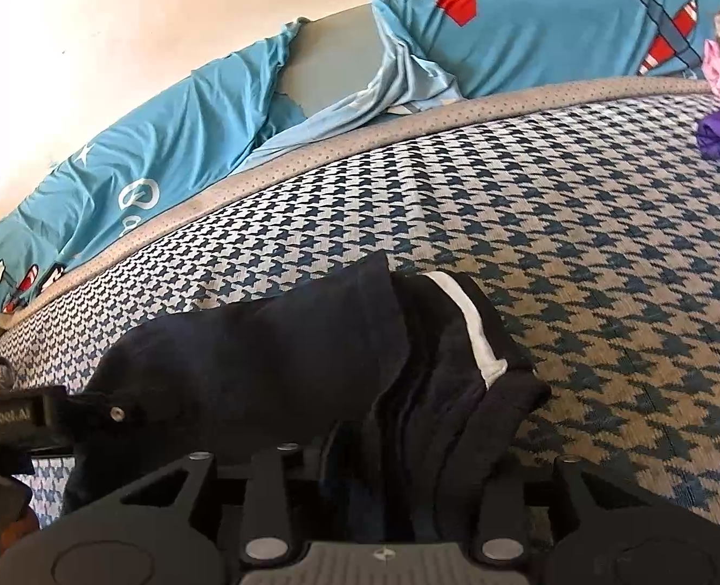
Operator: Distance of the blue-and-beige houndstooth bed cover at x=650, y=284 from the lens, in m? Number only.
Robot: 0.175
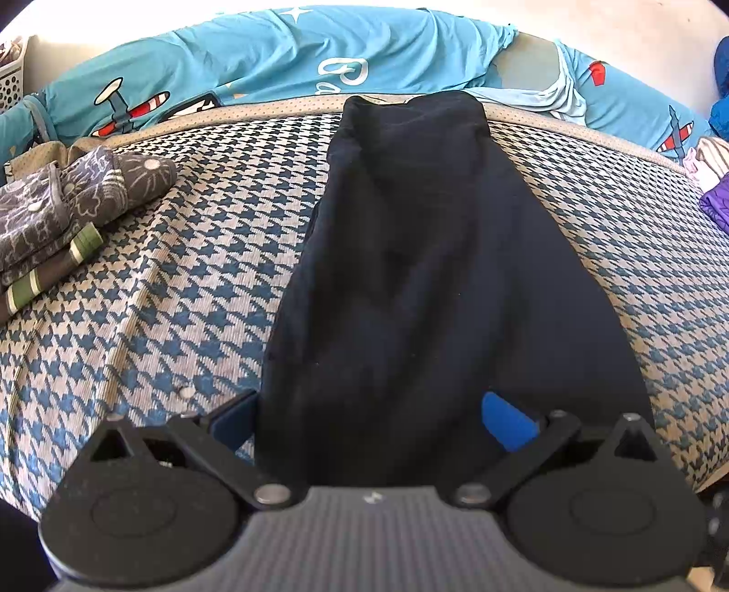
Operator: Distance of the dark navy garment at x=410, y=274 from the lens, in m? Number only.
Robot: 0.201
